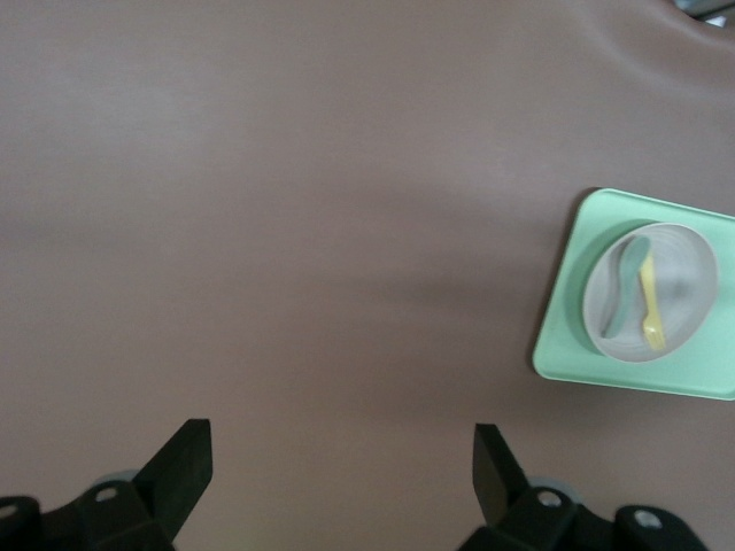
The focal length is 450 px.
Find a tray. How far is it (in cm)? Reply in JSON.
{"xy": [697, 370], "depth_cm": 66.1}
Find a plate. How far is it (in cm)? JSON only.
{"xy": [685, 261], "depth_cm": 59.6}
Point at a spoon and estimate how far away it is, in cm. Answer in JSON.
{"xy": [636, 249], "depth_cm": 57.0}
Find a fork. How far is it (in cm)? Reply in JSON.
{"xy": [651, 321], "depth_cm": 61.0}
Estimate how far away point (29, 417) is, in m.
0.529
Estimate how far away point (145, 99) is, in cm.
45.9
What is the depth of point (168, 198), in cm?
48.8
